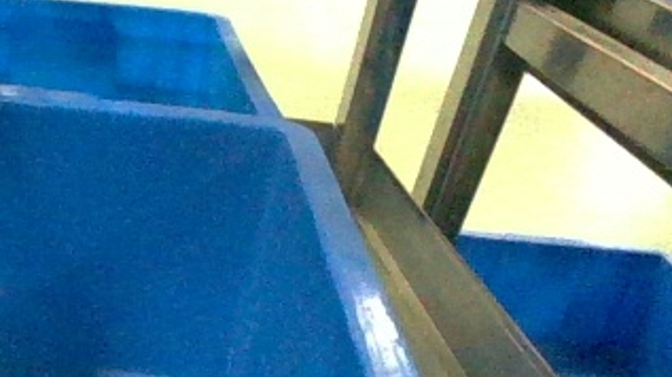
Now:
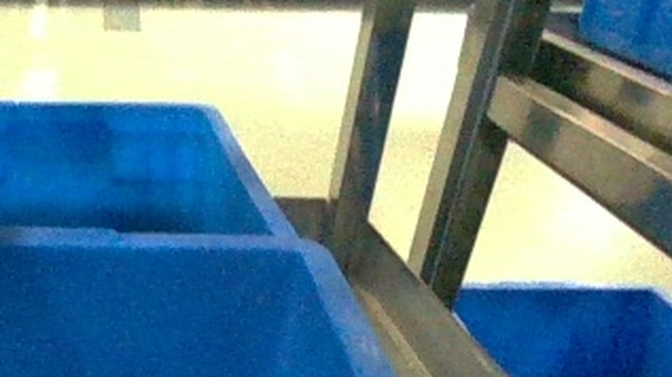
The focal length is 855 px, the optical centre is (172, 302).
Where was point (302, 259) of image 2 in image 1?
[286, 140]
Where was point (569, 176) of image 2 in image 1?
[588, 112]
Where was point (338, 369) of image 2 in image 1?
[307, 236]
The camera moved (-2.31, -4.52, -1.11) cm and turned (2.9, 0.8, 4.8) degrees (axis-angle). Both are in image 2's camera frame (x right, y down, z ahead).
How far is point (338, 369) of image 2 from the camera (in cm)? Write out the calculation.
Same point in image 1: (307, 236)
Lens distortion: small
Corrected for the turn = (307, 236) rotated by (-2.9, -0.8, -4.8) degrees = (290, 269)
Disparity in y = 269 − 369 = -100 px
Pixels from centre = 269 − 302 = -33 px
Depth = (focal length × move down − pixels from centre × move ahead) ÷ disparity = (855 × (-4.52) − (-33) × (-1.11)) ÷ (-100) = (-3864.6 − 36.63) ÷ (-100) = -3901.23 ÷ (-100) = 39.0 cm
